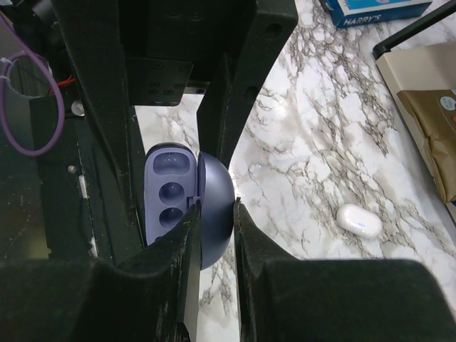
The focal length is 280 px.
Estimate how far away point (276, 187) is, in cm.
43.3
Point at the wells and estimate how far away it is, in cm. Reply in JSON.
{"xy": [167, 192], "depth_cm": 14.9}
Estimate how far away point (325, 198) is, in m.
0.433
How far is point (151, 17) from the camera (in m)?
0.118
